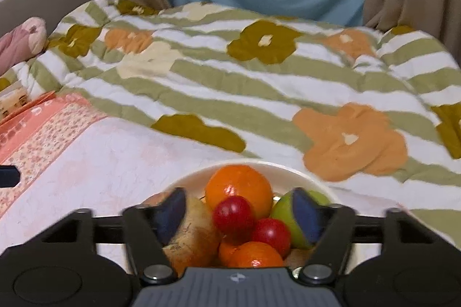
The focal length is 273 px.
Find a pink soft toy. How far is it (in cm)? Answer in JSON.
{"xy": [11, 49], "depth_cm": 81.4}
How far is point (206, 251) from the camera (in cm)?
18.2
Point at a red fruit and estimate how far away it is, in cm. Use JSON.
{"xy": [233, 215], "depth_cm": 18.7}
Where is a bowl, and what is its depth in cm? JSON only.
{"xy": [289, 172], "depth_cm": 25.7}
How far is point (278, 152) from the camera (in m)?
0.565
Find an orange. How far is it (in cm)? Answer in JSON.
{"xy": [238, 185], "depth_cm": 22.4}
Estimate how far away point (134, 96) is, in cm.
79.9
